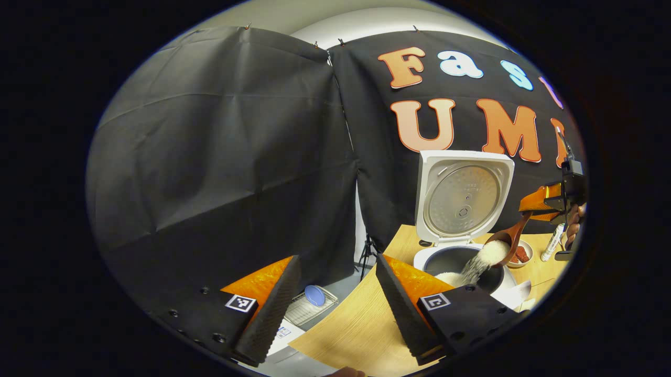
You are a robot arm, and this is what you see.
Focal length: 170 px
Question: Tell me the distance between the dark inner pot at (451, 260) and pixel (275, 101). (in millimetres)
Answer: They're about 845 millimeters apart.

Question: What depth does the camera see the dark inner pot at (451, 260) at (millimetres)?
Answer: Maybe 325 millimeters.

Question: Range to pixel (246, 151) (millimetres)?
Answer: Roughly 472 millimeters from the viewpoint.

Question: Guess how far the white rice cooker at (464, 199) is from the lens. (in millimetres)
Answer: 287 millimeters, roughly.

